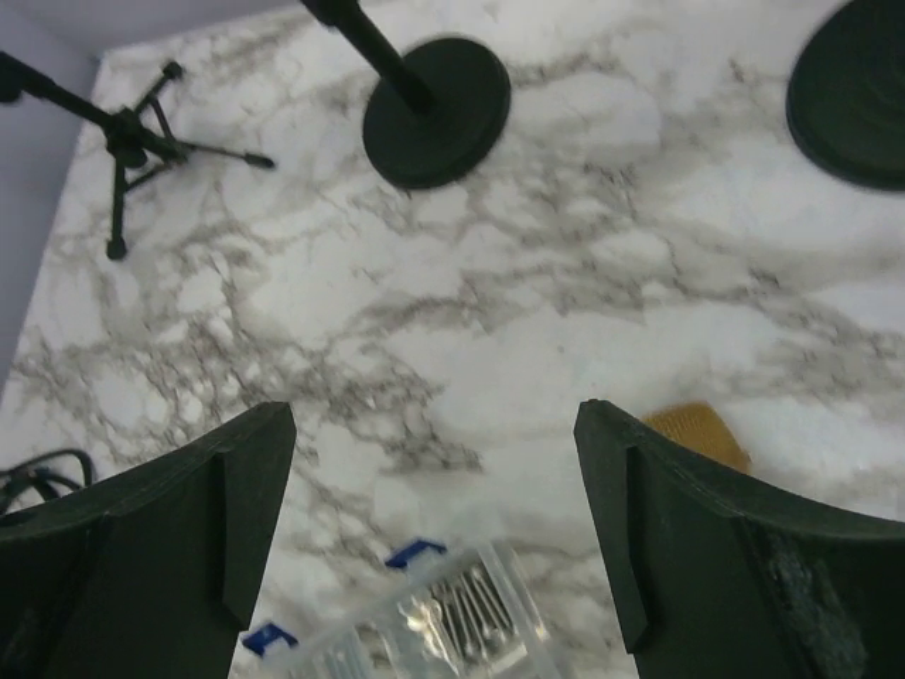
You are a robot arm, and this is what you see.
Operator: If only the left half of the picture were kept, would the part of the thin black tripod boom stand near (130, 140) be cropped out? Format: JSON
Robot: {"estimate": "no"}
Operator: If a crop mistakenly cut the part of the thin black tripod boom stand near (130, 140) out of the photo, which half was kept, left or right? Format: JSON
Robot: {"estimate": "right"}
